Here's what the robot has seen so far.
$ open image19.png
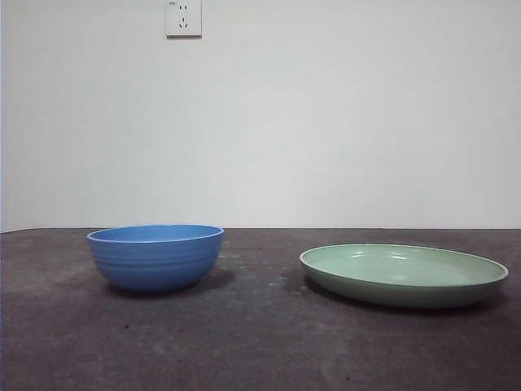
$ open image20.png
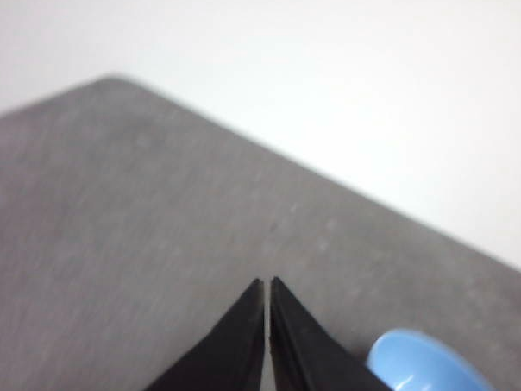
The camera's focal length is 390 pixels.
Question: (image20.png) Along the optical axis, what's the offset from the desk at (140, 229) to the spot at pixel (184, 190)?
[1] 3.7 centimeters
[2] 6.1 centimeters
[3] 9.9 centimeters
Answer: 3

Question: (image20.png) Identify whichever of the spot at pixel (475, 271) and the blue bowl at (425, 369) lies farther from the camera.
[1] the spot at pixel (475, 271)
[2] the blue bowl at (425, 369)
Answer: 1

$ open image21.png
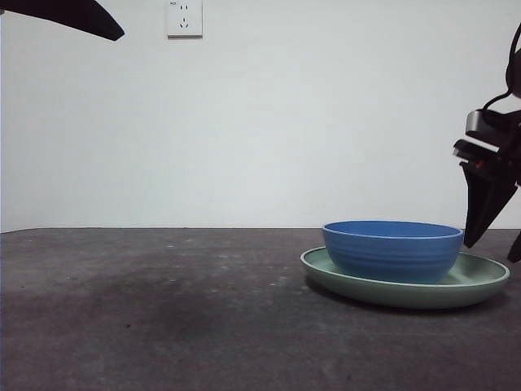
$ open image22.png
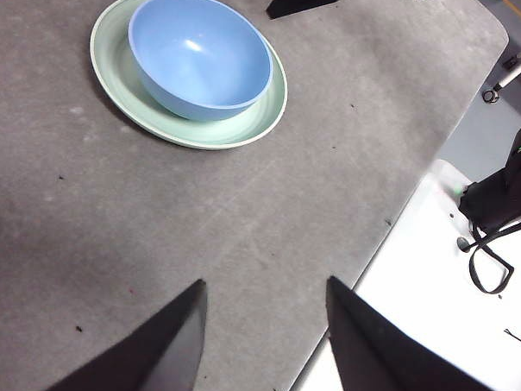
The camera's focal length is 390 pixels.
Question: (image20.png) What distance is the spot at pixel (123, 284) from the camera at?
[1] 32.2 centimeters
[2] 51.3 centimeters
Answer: 1

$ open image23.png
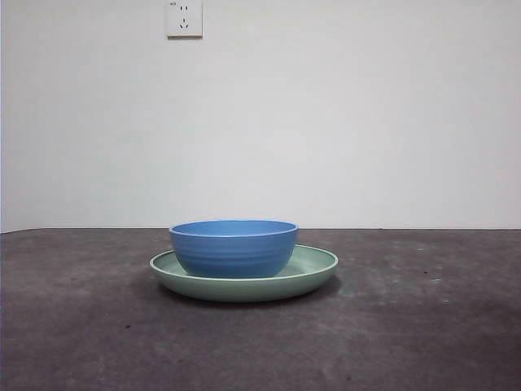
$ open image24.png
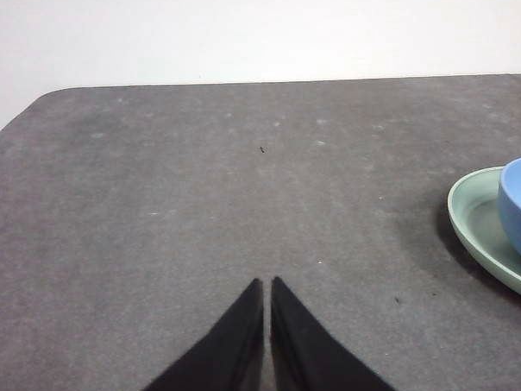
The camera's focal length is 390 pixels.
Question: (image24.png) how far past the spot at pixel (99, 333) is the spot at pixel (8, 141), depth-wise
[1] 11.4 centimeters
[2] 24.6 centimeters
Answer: 2

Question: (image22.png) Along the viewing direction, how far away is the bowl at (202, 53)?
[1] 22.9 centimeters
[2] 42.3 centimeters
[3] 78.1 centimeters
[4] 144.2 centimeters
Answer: 2

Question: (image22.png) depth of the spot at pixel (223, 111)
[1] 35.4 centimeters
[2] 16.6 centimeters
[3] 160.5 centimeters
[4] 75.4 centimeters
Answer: 1

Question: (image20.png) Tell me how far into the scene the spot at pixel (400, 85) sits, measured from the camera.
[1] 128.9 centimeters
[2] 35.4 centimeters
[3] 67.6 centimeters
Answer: 3

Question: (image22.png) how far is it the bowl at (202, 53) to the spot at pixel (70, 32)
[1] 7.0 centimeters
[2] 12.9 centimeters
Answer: 2

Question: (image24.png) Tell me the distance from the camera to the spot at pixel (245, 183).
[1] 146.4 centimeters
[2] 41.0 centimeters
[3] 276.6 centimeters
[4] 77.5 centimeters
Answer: 2

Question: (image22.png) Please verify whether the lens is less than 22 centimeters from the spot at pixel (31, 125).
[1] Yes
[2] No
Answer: 2

